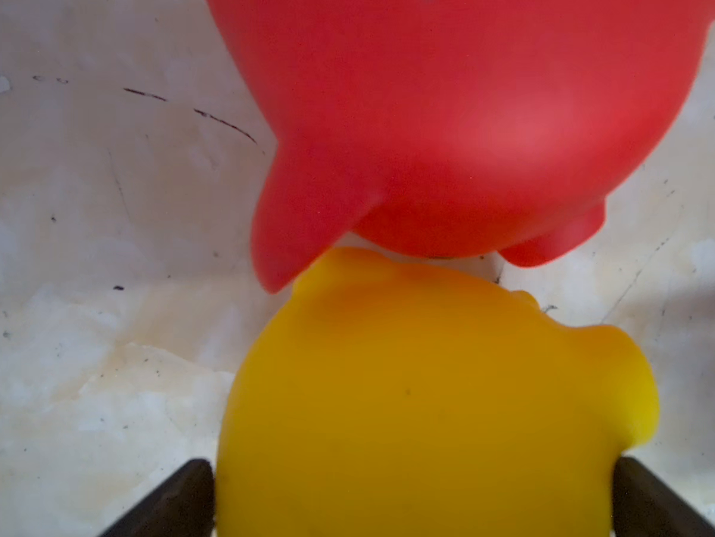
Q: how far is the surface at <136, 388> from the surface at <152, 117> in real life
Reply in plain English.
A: The distance is about 10 cm.
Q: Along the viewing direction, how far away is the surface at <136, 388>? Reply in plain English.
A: It's 17 cm away.
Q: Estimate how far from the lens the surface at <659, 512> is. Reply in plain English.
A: Maybe 7 cm.
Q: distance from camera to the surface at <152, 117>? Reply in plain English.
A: 15 cm or so.
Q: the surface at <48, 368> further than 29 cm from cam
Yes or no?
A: No.
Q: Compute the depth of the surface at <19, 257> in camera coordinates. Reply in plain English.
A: 16 cm or so.
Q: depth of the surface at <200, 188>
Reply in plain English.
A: 16 cm.
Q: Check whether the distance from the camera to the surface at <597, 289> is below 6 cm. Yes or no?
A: No.
